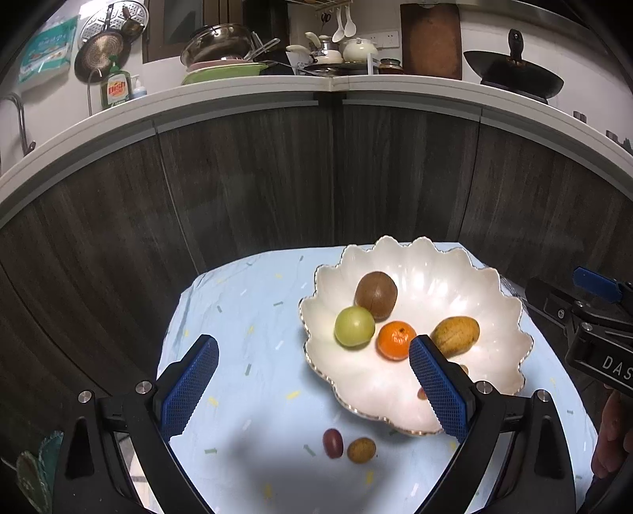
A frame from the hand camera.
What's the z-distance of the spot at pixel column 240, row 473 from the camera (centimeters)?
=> Approximately 16.7 centimeters.
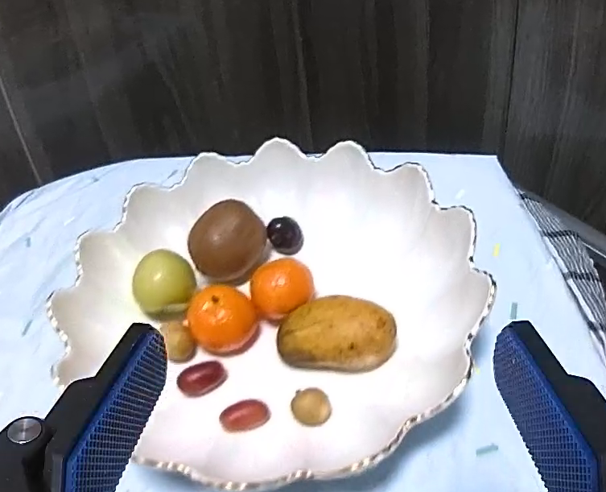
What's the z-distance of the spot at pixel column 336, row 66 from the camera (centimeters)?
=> Approximately 67.4 centimeters.
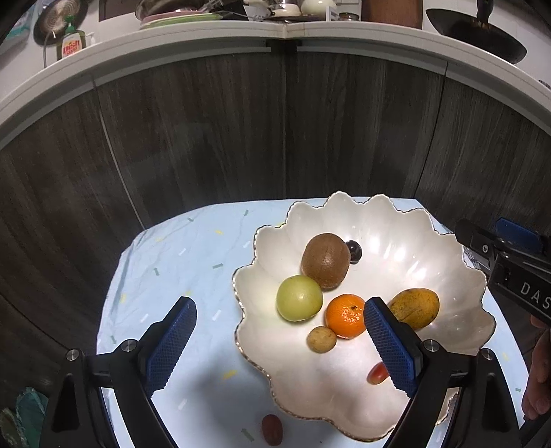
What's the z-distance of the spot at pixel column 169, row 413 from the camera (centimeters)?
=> Approximately 14.5 centimeters.
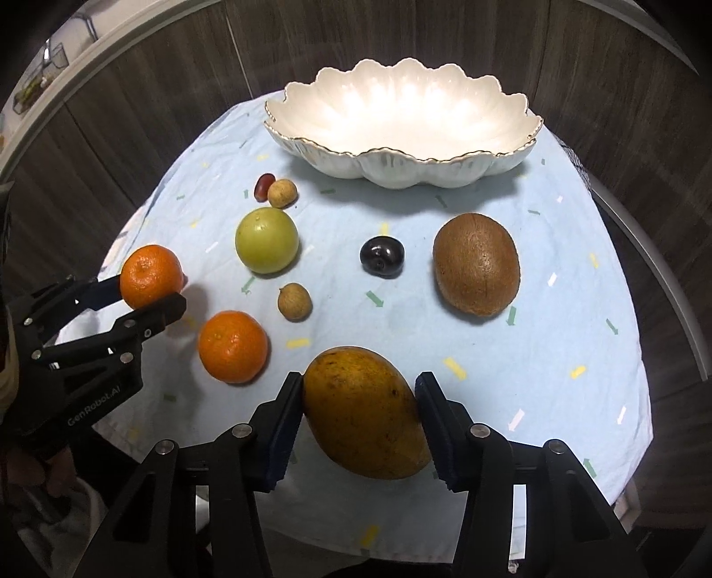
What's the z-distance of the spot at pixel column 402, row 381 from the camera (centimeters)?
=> Approximately 10.8 centimeters.
